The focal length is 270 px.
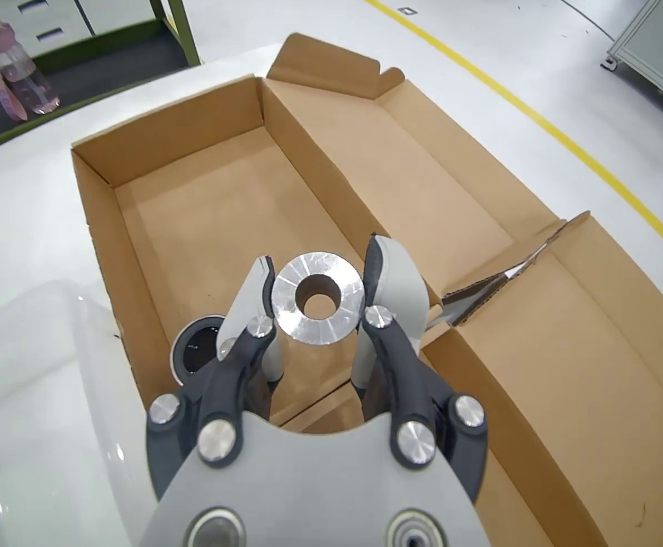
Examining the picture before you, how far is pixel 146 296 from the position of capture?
0.817 feet

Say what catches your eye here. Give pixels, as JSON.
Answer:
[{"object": "silver metal ring", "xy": [293, 323]}, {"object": "dark ring", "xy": [196, 350]}]

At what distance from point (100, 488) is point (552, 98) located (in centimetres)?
236.8

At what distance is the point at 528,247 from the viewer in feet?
0.792

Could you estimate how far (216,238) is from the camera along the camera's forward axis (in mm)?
282

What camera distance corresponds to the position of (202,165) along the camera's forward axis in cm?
31.6

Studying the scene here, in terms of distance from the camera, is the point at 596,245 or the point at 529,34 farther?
the point at 529,34

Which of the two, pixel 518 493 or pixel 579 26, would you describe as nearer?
pixel 518 493

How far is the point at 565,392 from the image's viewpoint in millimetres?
196

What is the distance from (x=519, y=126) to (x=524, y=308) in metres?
1.609

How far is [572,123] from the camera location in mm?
1412

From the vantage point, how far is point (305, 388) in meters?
0.235

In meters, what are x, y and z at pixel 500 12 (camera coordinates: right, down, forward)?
(1.438, -2.207, 1.969)

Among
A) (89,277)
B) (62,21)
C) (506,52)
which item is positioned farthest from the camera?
(506,52)

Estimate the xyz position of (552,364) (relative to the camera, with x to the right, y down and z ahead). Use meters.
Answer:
(0.174, 0.072, 0.206)

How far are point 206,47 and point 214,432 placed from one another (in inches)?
81.25

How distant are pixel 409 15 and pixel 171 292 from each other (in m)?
2.543

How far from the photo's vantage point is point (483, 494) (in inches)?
8.35
